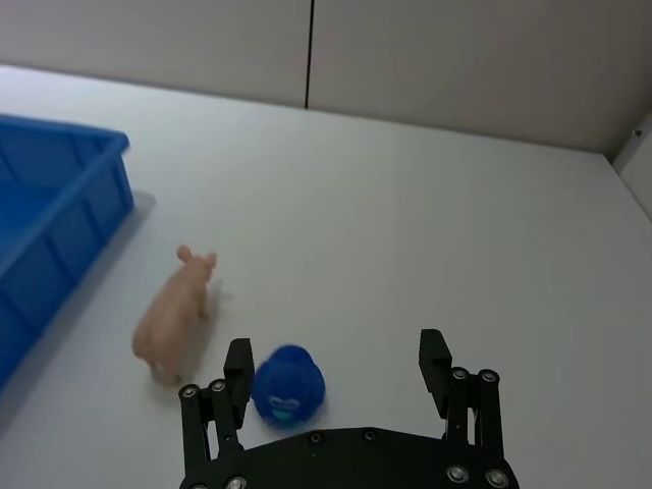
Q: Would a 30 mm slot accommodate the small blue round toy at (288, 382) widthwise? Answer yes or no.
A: no
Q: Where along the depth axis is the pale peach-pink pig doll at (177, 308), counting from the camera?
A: Around 258 mm.
